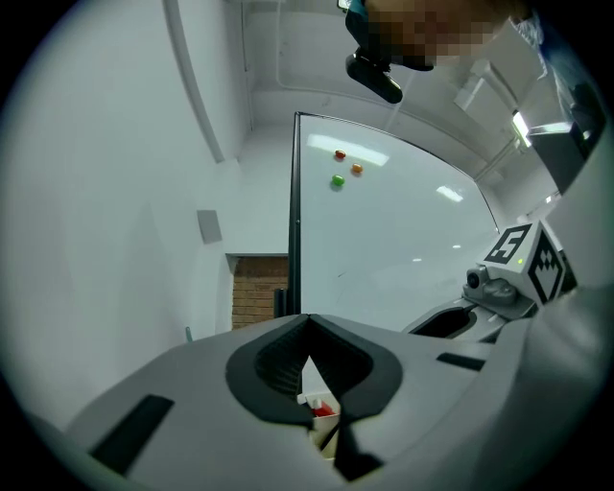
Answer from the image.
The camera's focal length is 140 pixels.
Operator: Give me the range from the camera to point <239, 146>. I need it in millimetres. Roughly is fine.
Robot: 1194
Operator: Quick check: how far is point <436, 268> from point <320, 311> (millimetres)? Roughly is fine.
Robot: 287
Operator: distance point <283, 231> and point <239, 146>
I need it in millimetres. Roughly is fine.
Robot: 1027
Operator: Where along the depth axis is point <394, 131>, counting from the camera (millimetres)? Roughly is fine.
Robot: 1518
